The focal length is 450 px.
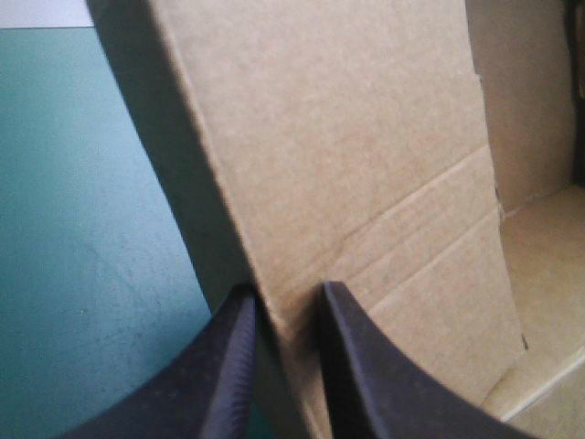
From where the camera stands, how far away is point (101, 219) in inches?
14.17

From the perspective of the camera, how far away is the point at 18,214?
0.34 meters

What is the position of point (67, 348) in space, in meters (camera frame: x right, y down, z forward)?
(-0.151, 0.104, 0.312)

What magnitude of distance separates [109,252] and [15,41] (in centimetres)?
22.7

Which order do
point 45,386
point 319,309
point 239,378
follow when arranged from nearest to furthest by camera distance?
point 239,378 < point 319,309 < point 45,386

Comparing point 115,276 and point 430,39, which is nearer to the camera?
point 430,39

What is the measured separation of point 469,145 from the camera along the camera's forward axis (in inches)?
5.99

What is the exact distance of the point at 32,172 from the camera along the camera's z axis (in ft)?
1.19

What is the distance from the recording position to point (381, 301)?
13.5 cm

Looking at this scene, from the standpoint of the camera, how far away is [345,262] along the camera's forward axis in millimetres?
125

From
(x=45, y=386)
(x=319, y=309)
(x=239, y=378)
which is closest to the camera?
(x=239, y=378)

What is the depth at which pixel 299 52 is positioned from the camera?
4.43 inches

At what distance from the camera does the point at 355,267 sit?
128 millimetres

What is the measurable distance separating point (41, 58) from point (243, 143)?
1.296 feet

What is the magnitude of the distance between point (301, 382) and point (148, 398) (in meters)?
0.06

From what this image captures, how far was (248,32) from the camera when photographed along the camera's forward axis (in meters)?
0.10

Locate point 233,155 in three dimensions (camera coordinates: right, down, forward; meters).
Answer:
(-0.013, -0.010, 0.105)

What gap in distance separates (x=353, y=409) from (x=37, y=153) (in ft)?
1.23

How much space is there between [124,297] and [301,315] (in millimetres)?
257

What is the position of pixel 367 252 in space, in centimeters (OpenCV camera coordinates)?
(2.3, 1.6, 13.1)

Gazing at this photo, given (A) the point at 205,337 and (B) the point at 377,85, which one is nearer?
(A) the point at 205,337

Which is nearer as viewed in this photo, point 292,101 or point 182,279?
point 292,101

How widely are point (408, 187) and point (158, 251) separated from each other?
26.6 centimetres
